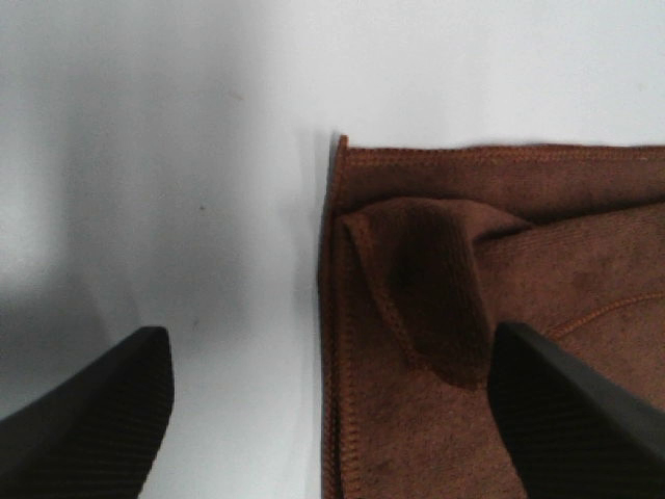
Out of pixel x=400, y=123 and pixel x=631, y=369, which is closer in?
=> pixel x=400, y=123
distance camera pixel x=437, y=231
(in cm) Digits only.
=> 14.8
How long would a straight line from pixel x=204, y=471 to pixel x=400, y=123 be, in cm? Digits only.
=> 11.8
